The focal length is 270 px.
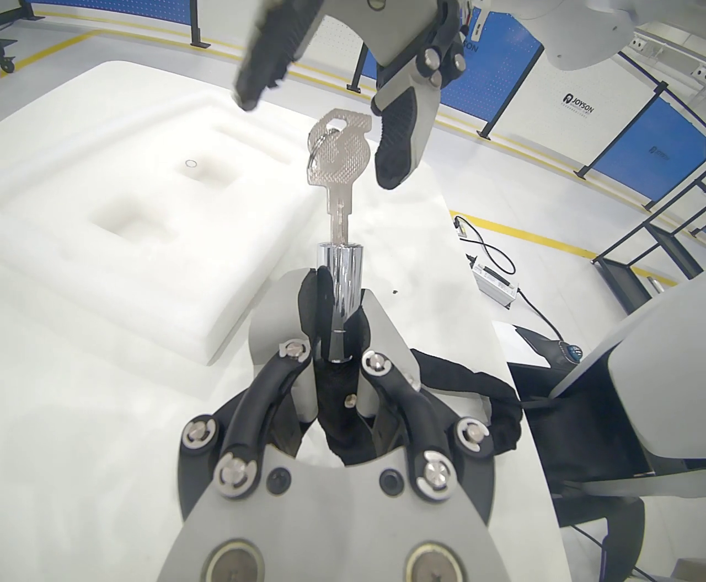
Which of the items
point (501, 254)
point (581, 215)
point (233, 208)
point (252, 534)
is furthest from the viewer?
point (581, 215)

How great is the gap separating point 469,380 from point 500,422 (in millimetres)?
42

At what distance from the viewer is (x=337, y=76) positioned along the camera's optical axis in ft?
7.77

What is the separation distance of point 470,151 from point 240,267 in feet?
8.80

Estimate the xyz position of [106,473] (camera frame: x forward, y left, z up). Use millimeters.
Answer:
(133, 127, -97)

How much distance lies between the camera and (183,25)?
2.01 metres

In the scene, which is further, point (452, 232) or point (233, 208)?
point (452, 232)

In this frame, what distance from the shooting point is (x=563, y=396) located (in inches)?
20.82

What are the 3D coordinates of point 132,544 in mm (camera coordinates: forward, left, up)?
(119, 104, -126)

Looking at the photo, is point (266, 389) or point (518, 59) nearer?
point (266, 389)

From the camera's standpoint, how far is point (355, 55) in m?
2.21

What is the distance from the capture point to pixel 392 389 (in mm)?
79

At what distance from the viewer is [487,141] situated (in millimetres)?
2507

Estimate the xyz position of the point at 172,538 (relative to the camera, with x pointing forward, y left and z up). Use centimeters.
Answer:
(12.6, 8.6, -12.6)

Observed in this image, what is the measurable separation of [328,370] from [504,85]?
3.22 metres

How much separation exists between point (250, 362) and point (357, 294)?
121 millimetres

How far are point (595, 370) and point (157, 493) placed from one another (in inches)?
23.39

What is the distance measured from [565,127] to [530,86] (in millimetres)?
597

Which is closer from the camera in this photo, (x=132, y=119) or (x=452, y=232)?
(x=132, y=119)

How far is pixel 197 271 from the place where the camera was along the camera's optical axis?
0.18m

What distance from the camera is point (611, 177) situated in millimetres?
2744

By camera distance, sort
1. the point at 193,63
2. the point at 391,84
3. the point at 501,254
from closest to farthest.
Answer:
1. the point at 391,84
2. the point at 501,254
3. the point at 193,63

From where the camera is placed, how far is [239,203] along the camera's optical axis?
240 millimetres
